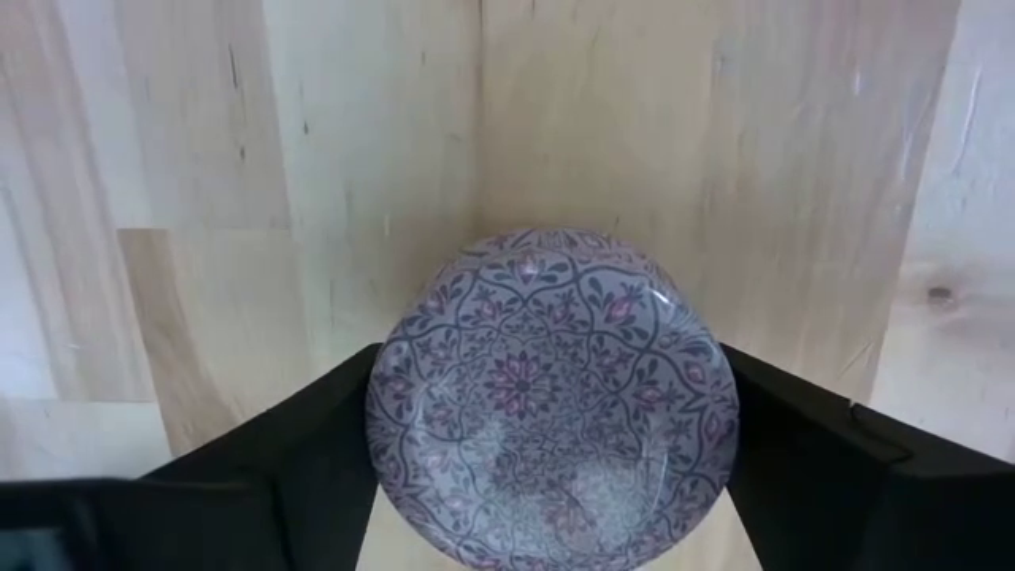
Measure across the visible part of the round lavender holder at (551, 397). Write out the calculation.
Real size ≈ 6.0 cm
Edge pixels: (368, 397), (736, 402)
Size in pixels = √((736 - 368)² + (402 - 397)²) = 368 px
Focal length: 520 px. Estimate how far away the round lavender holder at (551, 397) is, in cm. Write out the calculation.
Depth = focal length × real size / size in pixels = 520 × 6.0 / 368 = 8.5 cm
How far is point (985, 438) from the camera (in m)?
0.123
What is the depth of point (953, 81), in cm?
10.0
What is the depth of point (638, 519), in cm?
8.6
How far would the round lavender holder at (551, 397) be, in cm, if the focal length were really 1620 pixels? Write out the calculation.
Depth = focal length × real size / size in pixels = 1620 × 6.0 / 368 = 26.4 cm
